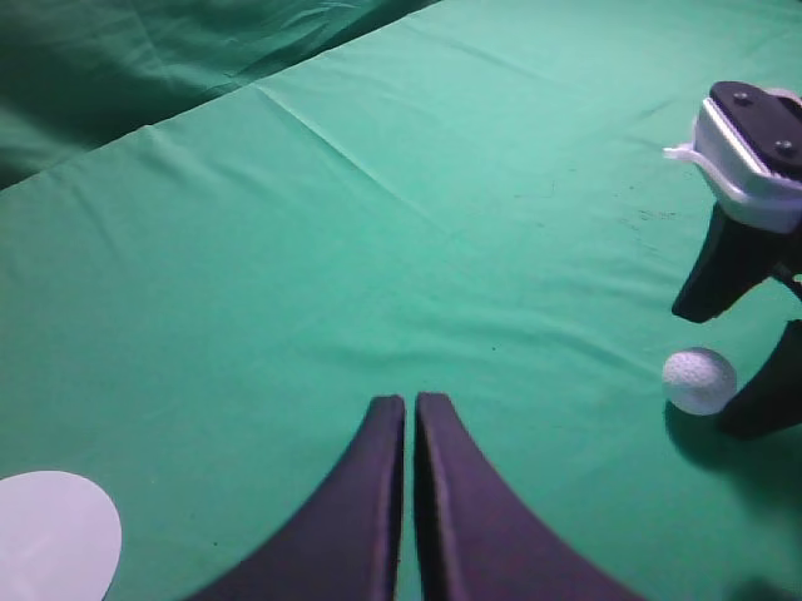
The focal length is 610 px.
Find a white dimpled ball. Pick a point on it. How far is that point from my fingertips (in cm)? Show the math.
Where the fingertips would meet: at (412, 442), depth ≈ 12.0 cm
White dimpled ball: at (699, 382), depth ≈ 35.1 cm
Ahead = object depth − fingertip depth = 35.1 − 12.0 = 23.1 cm
Right of the fingertips ≈ 16.6 cm
Down from the fingertips ≈ 2.6 cm
Total distance = √(ahead² + right² + down²) = √(23.1² + 16.6² + 2.6²) = 28.6 cm
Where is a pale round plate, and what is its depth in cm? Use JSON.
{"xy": [59, 520], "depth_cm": 36.8}
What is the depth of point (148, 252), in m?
0.537
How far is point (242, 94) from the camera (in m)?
0.716
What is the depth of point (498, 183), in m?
0.553
